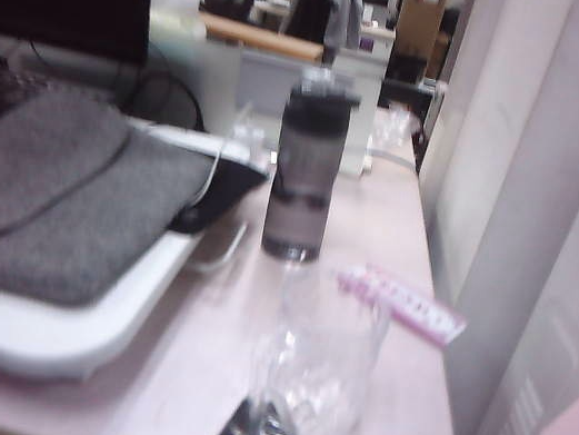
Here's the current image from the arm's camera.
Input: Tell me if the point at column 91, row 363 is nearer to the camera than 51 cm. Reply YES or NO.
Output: YES
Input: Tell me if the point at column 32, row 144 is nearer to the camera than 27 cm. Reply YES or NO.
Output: NO
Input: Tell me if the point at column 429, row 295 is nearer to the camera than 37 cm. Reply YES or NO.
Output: NO
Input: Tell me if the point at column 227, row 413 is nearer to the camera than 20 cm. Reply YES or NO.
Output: NO
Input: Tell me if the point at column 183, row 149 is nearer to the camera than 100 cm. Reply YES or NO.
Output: YES
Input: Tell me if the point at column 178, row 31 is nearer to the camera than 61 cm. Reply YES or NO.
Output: NO
